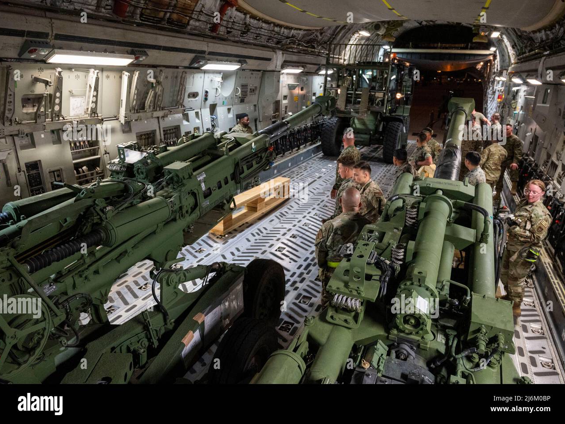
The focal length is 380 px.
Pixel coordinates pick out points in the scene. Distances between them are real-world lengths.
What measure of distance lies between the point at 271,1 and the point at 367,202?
3890 mm

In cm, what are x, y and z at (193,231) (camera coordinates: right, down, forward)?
(-114, 26, 490)

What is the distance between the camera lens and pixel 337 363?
2.56m

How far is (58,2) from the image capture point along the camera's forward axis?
15.8 ft

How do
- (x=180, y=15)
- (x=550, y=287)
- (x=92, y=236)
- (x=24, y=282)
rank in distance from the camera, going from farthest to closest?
(x=180, y=15), (x=550, y=287), (x=92, y=236), (x=24, y=282)

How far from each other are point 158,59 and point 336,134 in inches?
284

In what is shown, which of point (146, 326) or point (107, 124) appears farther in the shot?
point (107, 124)

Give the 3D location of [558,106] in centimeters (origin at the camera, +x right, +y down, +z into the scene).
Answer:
(566, -216, 784)

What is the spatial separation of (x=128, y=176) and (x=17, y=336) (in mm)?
2081

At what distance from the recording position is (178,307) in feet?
11.4

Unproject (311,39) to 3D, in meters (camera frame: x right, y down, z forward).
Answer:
(0.97, -5.72, 12.69)

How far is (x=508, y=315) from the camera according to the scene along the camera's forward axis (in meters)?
2.74

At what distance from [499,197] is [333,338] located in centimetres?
791

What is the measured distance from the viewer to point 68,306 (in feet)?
9.24

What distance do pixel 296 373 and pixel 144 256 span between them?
203 centimetres

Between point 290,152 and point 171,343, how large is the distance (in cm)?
988

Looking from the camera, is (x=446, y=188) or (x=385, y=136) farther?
(x=385, y=136)

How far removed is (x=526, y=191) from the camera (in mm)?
4983

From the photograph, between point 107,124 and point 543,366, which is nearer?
point 543,366

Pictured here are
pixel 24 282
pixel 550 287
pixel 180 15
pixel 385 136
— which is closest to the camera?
pixel 24 282

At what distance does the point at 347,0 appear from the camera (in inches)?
227

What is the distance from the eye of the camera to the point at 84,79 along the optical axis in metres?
6.06

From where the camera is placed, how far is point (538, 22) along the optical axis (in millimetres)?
7027
